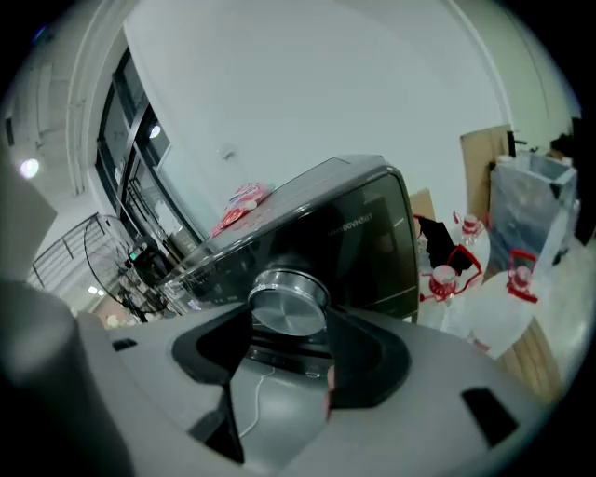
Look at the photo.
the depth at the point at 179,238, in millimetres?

1883 mm

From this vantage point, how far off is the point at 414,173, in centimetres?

61 cm

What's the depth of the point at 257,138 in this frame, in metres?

0.70 m

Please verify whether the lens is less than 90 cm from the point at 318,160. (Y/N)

Y

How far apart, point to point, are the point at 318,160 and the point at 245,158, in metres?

0.45 m

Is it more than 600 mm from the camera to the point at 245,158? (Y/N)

Y

